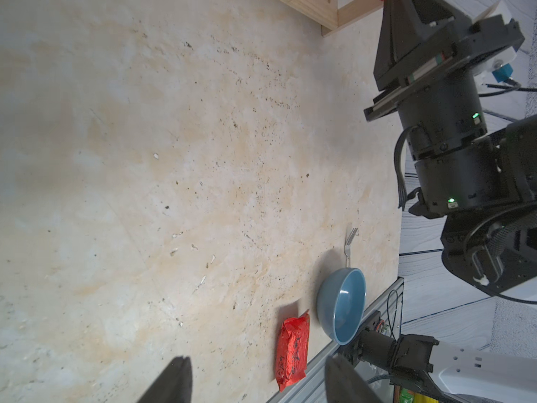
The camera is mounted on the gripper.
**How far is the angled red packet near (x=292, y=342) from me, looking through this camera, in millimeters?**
approx. 311mm

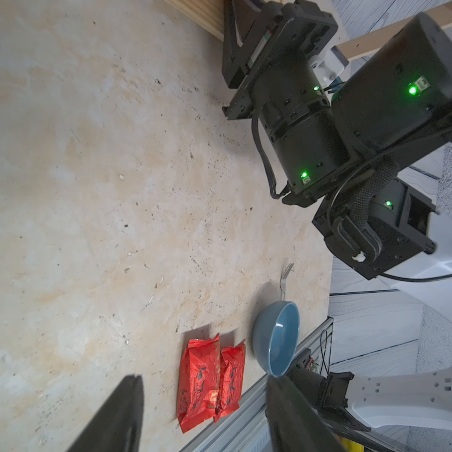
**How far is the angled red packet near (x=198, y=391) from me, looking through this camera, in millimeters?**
approx. 296mm

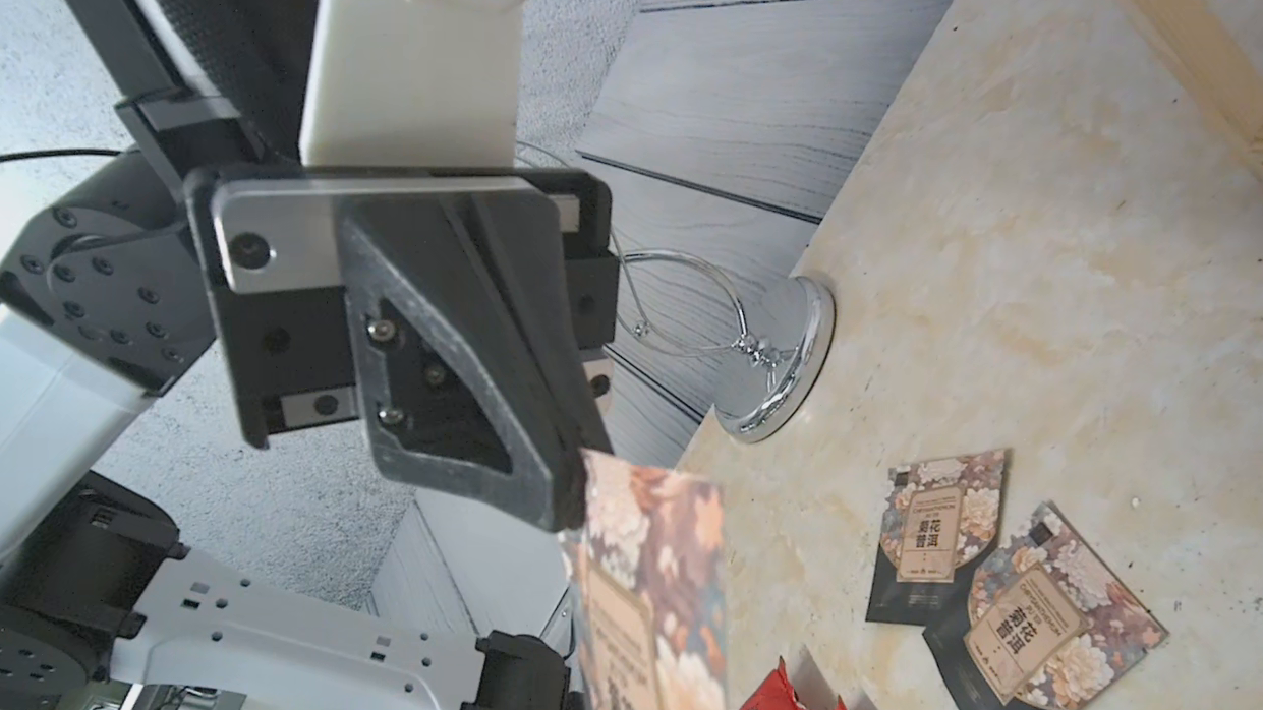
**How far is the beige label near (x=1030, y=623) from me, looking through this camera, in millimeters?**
approx. 300mm

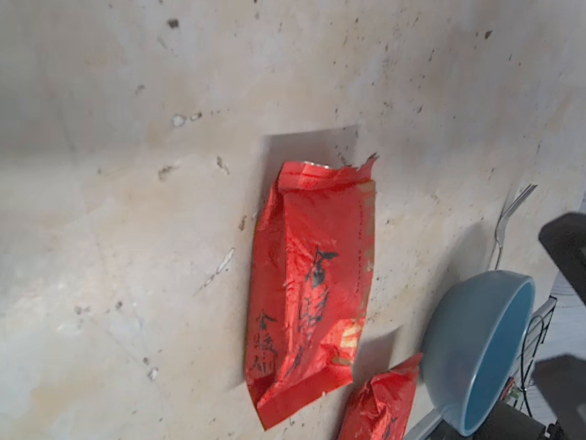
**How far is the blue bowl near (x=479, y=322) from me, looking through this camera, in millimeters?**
approx. 307mm

